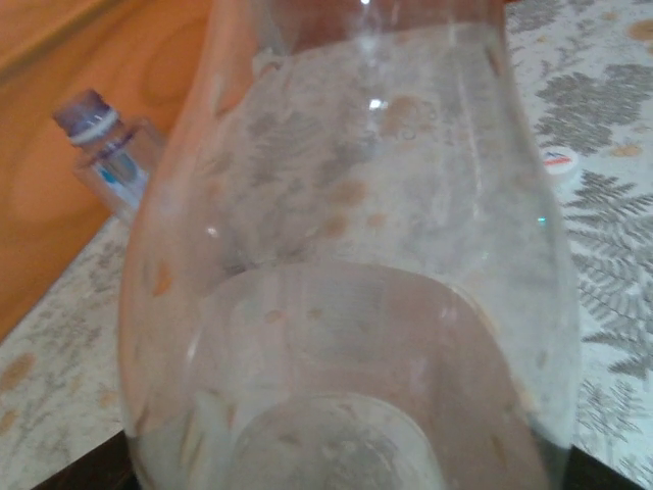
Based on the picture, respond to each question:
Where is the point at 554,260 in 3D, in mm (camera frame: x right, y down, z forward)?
(151, 11, 263)

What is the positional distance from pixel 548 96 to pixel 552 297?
0.213m

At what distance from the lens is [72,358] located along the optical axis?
0.361 metres

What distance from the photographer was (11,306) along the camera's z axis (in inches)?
18.32

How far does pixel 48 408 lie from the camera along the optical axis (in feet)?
1.085

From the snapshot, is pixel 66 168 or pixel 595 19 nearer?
pixel 595 19

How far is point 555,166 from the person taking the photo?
0.301m

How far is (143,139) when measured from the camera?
0.241 meters

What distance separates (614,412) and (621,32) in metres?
0.376

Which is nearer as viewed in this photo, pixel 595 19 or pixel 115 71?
pixel 595 19

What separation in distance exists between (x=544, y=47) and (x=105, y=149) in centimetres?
42.9

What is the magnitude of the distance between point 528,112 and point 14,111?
54.8 cm

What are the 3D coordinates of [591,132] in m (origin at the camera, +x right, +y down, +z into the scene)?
(0.210, -0.089, 0.314)

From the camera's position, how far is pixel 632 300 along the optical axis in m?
0.222

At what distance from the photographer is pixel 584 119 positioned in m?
0.326

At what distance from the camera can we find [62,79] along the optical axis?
19.26 inches

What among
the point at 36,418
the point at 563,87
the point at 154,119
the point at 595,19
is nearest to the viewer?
the point at 36,418
